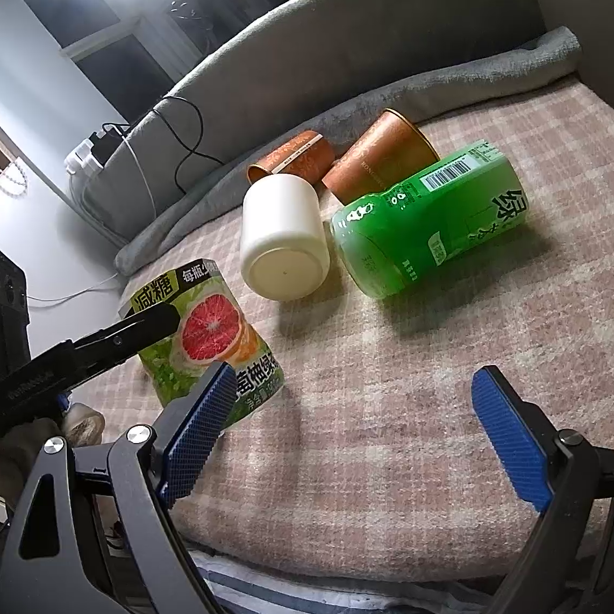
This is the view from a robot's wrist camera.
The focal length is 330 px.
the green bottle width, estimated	2.1 inches.
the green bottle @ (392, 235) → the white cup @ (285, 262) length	3.4 inches.
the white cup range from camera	9.1 inches.
